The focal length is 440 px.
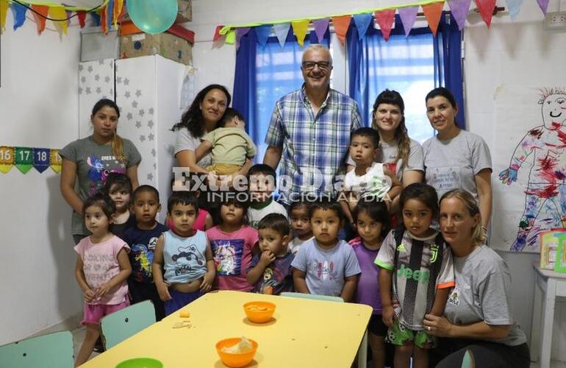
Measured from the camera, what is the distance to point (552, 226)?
2.97m

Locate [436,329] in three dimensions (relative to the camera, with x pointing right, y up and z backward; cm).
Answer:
(66, -62, -190)

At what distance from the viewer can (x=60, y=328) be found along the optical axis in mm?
3260

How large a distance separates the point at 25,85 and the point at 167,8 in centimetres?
131

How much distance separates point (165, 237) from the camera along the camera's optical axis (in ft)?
8.20

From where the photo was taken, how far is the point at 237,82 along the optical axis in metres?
3.48

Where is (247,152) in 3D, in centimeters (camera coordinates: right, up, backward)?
(-25, 21, -304)

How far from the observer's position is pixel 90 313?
8.20 feet

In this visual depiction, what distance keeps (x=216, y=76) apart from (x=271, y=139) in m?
1.10

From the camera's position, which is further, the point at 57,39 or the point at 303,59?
the point at 57,39

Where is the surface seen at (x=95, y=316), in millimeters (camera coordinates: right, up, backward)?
(-1058, -743, -2494)

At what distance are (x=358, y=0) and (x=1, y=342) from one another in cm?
339

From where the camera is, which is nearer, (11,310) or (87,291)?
(87,291)

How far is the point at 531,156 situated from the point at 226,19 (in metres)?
2.49

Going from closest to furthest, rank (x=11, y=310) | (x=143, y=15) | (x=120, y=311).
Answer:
(x=120, y=311) → (x=143, y=15) → (x=11, y=310)

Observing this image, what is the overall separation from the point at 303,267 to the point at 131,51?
2.12m

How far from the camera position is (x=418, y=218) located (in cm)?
204

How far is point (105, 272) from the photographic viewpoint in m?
2.49

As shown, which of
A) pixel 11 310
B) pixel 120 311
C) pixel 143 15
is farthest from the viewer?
pixel 11 310

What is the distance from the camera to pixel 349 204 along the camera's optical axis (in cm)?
254

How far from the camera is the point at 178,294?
8.12ft

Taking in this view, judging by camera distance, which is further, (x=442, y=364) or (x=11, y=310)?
(x=11, y=310)

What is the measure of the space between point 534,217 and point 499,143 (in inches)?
21.5
